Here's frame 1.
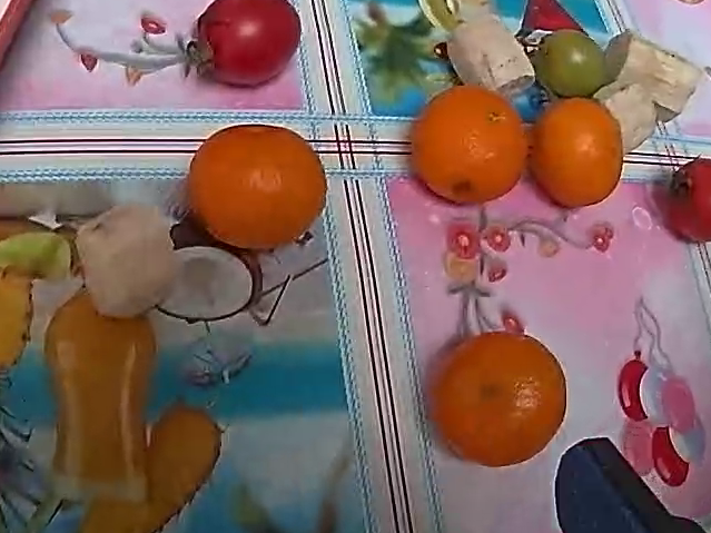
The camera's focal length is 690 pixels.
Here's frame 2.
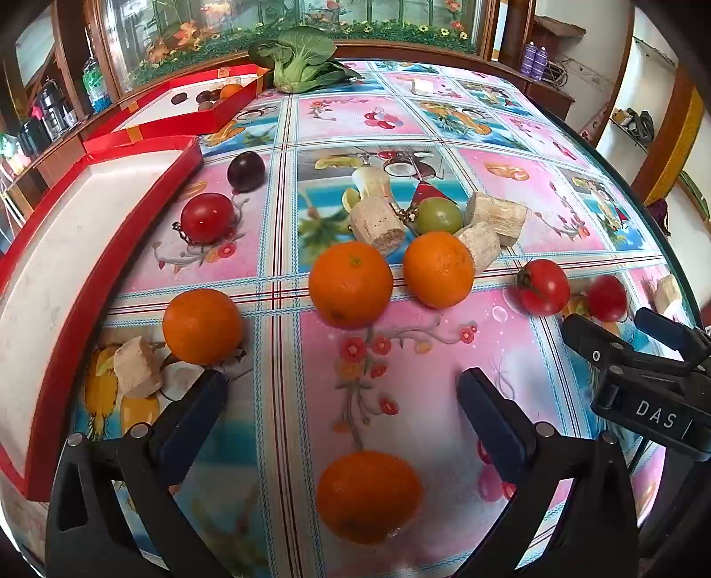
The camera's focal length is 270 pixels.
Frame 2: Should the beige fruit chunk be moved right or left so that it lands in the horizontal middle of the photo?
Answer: right
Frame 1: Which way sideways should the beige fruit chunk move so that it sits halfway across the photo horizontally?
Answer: right
